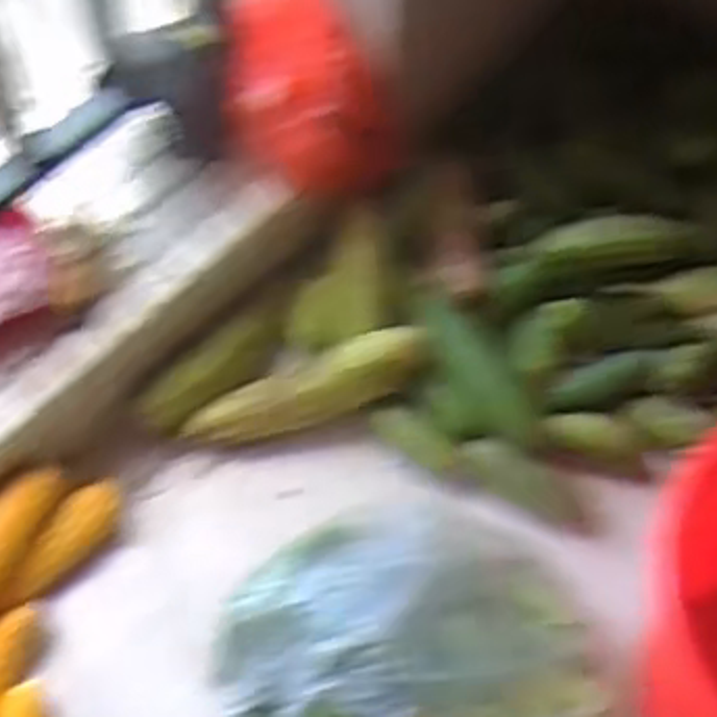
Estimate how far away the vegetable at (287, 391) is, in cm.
133.3
